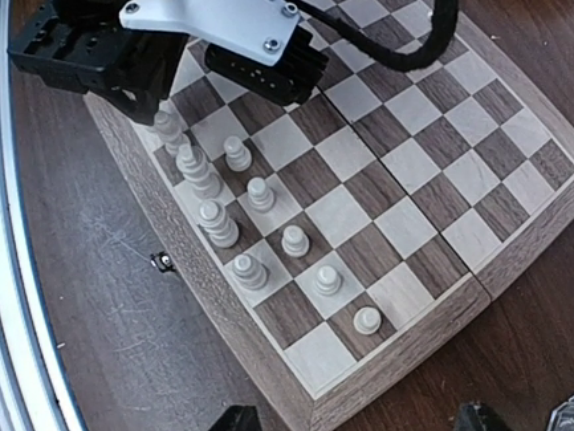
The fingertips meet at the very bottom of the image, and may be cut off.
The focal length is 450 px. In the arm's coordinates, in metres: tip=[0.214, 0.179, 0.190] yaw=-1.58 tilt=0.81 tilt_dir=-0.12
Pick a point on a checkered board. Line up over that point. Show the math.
Checkered board: at (411, 177)
Going straight down, the gripper lands at: (328, 390)
Gap right in the image ≈ 0.053 m
Gap up in the image ≈ 0.130 m
Image right, in the arm's axes = (cos(yaw), sin(yaw)) = (cos(-1.58), sin(-1.58)) = (-0.009, -1.000)
Image up, in the arm's axes = (-sin(yaw), cos(yaw)) = (1.000, -0.009)
Move = gap right × image right + gap up × image up = 0.053 × (-0.009, -1.000) + 0.130 × (1.000, -0.009) = (0.130, -0.054) m
Target = tip + move = (0.214, 0.179) + (0.130, -0.054) = (0.344, 0.125) m
Length of the move = √(0.130² + (-0.054)²) = 0.141 m
Lined up before moving (within 0.02 m)? 0.141 ≥ 0.02, so no
